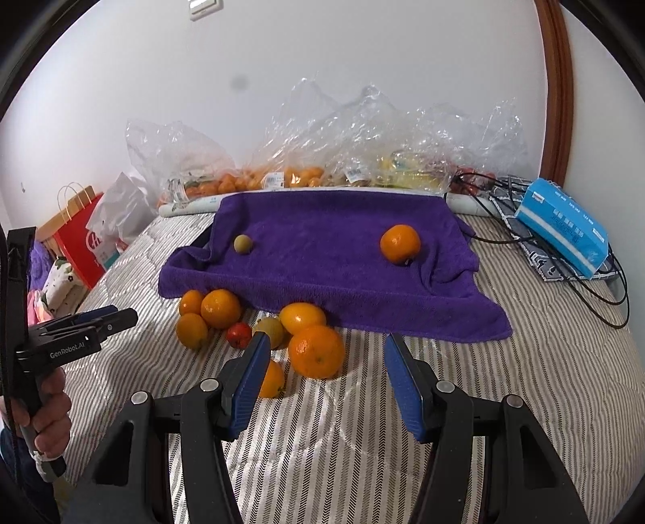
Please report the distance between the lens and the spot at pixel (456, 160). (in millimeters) approx. 354 millimeters
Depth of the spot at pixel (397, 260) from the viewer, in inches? approx. 10 inches
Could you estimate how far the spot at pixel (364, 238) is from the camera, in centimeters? approx. 31 centimeters
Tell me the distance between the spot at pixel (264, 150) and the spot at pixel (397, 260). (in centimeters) approx. 37 centimeters
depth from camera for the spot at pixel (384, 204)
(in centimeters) approx. 35 centimeters
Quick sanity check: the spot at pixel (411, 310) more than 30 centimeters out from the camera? nope
